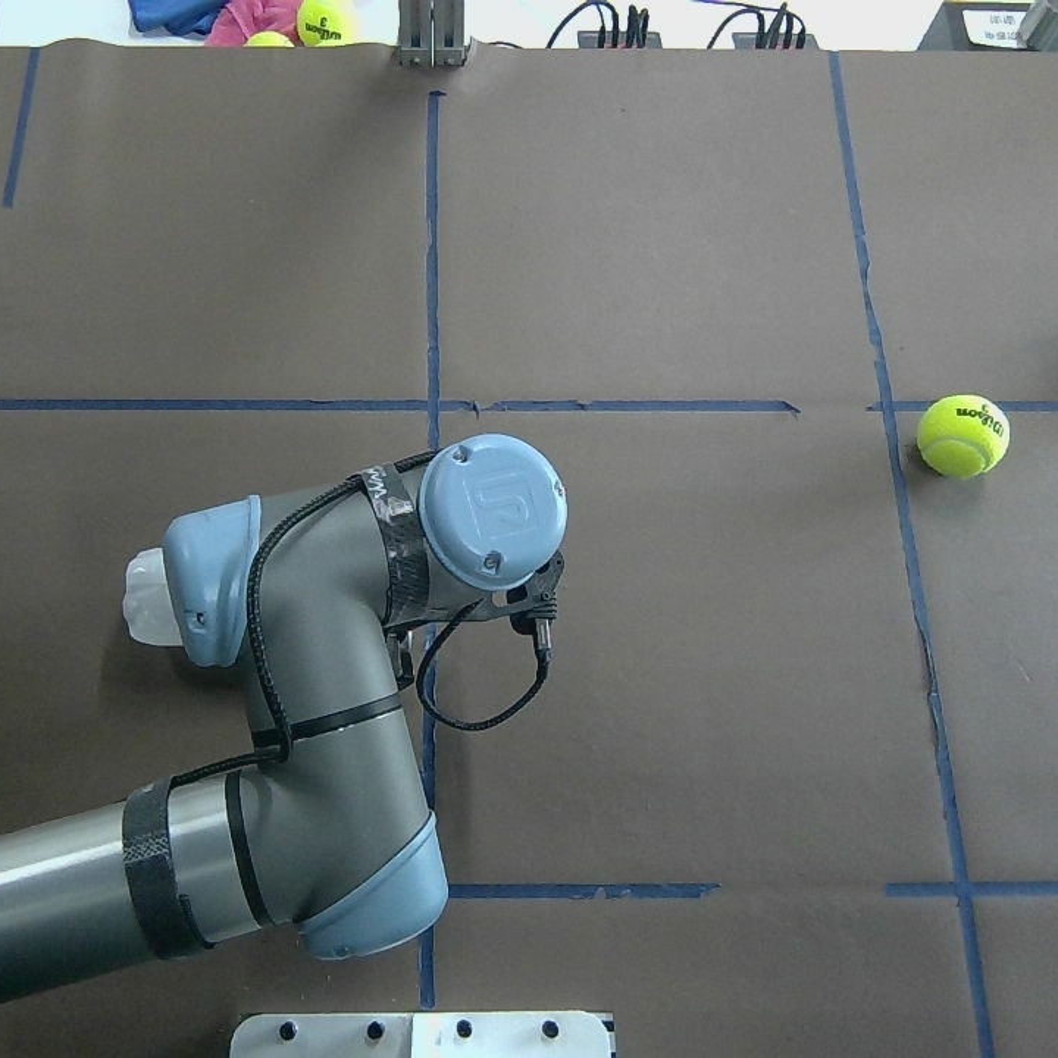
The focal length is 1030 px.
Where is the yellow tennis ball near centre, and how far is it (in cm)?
(964, 437), 82.5 cm
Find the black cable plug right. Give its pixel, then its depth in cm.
(785, 31), 112.6 cm
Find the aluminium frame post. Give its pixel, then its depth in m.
(431, 33), 0.990 m
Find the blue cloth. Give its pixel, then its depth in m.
(191, 16), 1.171 m
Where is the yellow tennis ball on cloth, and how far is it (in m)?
(319, 22), 1.121 m
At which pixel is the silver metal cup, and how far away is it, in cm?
(1049, 25), 107.9 cm
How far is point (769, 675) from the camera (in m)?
0.817
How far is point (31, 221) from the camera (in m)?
0.964
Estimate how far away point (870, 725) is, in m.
0.797
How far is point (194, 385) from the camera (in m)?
0.900
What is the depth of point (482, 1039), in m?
0.706
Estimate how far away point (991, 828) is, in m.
0.777
